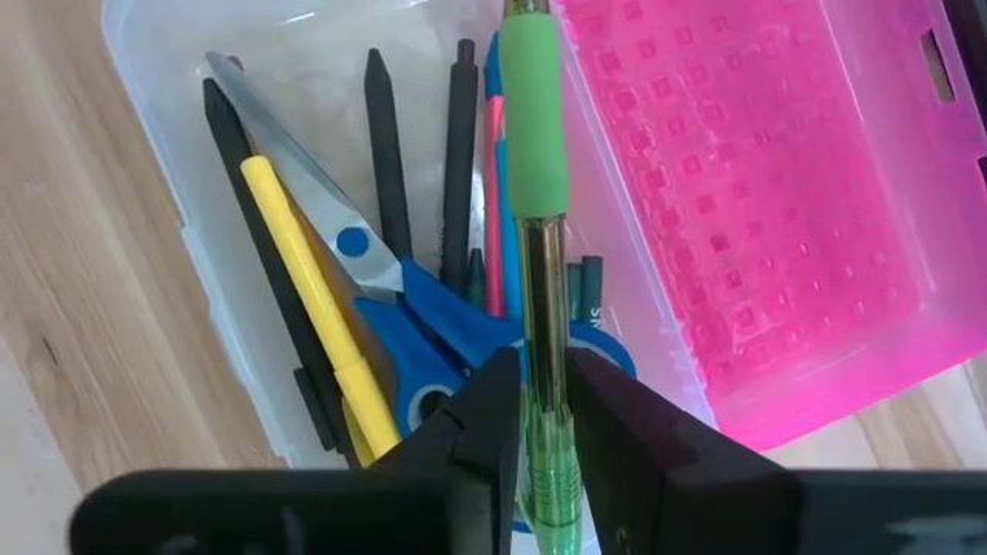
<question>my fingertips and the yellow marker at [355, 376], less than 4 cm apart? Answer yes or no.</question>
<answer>no</answer>
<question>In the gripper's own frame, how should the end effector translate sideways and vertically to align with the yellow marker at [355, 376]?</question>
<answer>5.6 cm to the left and 3.2 cm down</answer>
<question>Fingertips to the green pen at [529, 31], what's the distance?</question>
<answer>~6.6 cm</answer>
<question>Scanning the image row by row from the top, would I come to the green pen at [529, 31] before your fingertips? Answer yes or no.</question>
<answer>yes</answer>
